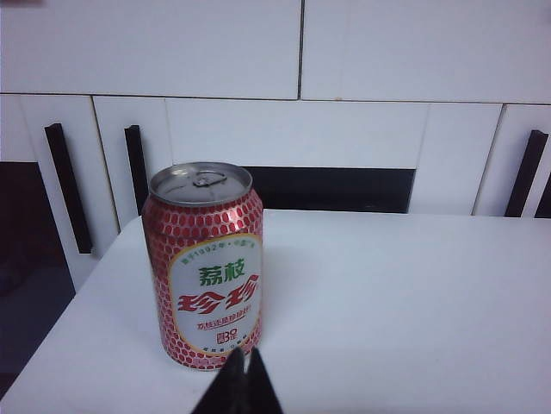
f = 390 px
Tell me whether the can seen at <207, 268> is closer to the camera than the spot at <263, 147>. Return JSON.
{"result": true}

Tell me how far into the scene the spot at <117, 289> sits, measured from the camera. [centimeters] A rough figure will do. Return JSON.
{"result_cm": 30}

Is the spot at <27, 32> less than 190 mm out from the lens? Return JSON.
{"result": false}

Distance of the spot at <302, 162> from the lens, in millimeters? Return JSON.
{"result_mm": 401}

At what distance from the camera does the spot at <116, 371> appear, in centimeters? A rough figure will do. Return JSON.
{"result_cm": 23}

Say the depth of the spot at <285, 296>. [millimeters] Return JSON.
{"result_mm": 293}

